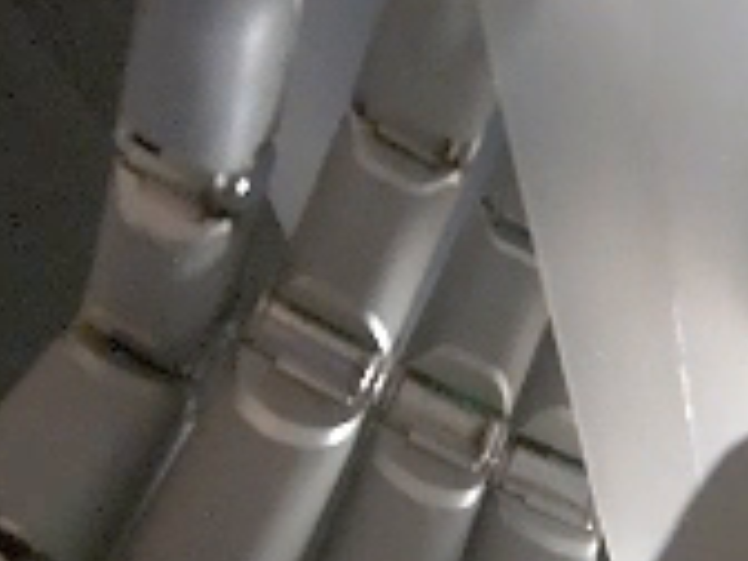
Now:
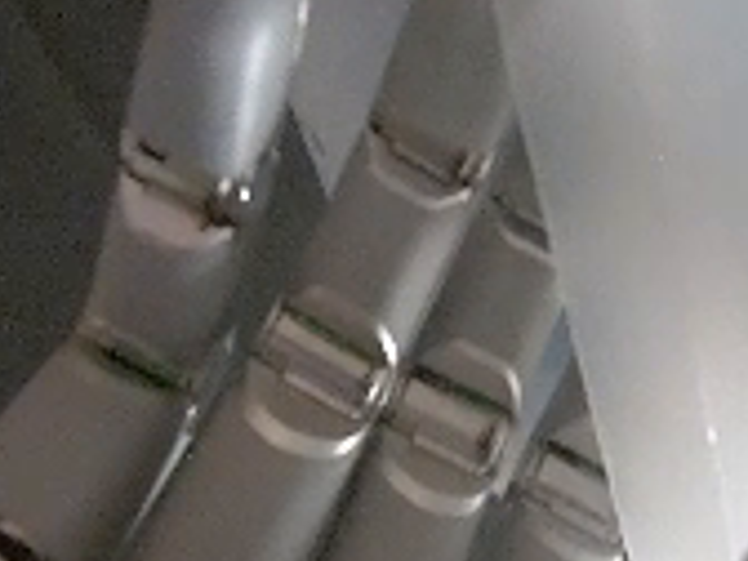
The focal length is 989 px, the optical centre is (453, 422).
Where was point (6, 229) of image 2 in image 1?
out of view
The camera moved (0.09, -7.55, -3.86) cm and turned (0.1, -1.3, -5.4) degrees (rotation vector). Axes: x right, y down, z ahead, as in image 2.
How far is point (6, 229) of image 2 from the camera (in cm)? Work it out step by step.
Match in image 1: out of view, so can't triangulate
Depth ≈ 59.9 cm
